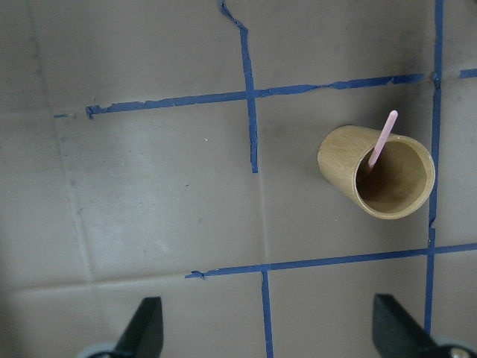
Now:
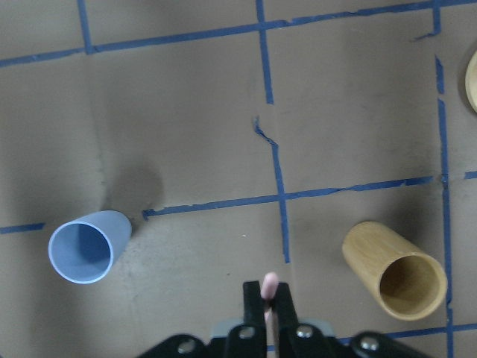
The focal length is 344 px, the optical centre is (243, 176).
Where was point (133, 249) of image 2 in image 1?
[76, 153]
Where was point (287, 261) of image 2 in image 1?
[254, 171]
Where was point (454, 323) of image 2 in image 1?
[436, 244]
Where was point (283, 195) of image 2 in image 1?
[252, 92]
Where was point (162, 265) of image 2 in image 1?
[111, 174]
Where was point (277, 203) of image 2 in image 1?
[245, 101]
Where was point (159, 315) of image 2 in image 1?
[109, 231]
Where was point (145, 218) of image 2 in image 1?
[90, 116]
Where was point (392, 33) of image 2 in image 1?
out of view
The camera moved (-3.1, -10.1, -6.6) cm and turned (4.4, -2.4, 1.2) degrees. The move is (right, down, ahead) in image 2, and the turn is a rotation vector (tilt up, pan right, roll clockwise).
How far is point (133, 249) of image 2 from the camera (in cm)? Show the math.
In image 1: (76, 153)
Lens distortion: small
Without the rotation = (76, 153) rotated by (-4.4, 2.4, -1.2) degrees = (94, 183)
Disparity in y = 183 - 249 = -66 px
Pixels from centre = 183 - 176 = 7 px
Depth = (focal length · move down - pixels from centre · move ahead) / disparity = (344 · (-10.1) - 7 · (-6.6)) / (-66) = (-3474.4 - (-46.2)) / (-66) = -3428.2 / (-66) = 51.9 cm
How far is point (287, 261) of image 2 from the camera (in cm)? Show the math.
In image 1: (254, 171)
Lens distortion: small
Without the rotation = (254, 171) rotated by (-4.4, 2.4, -1.2) degrees = (269, 197)
Disparity in y = 197 - 261 = -64 px
Pixels from centre = 197 - 176 = 21 px
Depth = (focal length · move down - pixels from centre · move ahead) / disparity = (344 · (-10.1) - 21 · (-6.6)) / (-64) = (-3474.4 - (-138.6)) / (-64) = -3335.8 / (-64) = 52.1 cm
